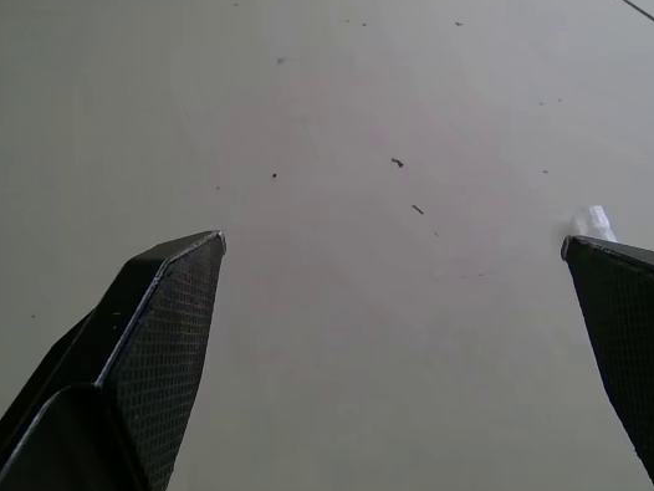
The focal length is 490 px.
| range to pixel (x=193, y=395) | 3.4 inches |
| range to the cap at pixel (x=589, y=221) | 7.1 inches |
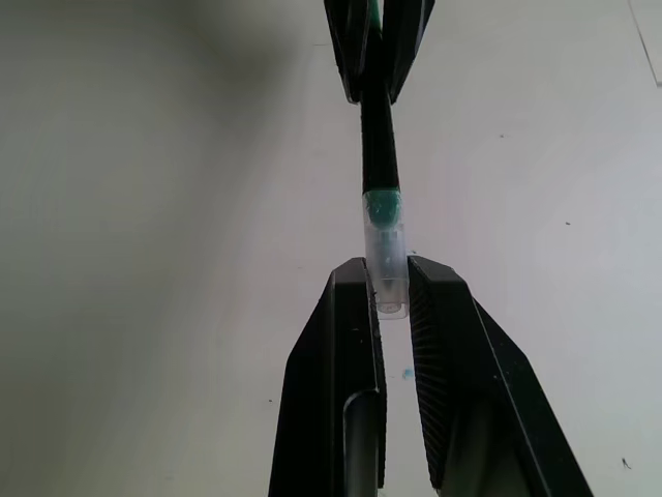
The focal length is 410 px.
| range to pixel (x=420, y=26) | 4.3 inches |
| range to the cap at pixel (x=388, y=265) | 3.7 inches |
